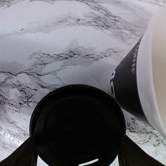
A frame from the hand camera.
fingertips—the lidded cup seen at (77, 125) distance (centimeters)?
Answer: Approximately 2.0 centimeters.
